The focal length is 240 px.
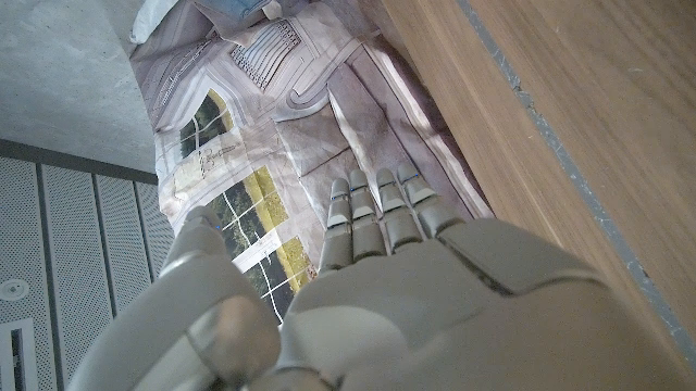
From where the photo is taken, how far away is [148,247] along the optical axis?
133.0 cm

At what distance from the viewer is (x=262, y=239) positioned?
1.935 feet

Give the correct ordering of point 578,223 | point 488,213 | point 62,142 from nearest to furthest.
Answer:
point 578,223 < point 488,213 < point 62,142

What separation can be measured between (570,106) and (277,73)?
2.131 feet

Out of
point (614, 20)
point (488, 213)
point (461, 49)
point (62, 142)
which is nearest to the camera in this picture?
point (614, 20)

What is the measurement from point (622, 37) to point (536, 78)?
0.09 meters

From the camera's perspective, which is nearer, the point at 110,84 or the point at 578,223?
the point at 578,223

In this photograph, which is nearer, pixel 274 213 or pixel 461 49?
pixel 461 49

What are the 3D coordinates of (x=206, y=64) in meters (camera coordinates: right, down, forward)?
(-0.412, -0.381, 0.730)

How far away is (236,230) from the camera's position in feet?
2.01

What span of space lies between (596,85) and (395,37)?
1.658 ft

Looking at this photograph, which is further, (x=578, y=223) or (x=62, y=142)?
(x=62, y=142)

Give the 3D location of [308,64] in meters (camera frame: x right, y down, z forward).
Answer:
(-0.091, -0.334, 0.640)

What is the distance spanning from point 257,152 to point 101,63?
2.694ft

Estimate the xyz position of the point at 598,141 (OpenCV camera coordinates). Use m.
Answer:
(0.218, -0.047, 0.206)

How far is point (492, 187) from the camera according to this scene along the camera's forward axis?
0.46 m

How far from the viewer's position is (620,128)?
7.24 inches

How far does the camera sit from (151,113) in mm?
822

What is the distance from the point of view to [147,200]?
1425 millimetres

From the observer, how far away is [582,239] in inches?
10.87

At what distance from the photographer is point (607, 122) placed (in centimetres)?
19.2

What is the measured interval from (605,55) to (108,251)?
1683 mm

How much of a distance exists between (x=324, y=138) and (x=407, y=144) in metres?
0.21
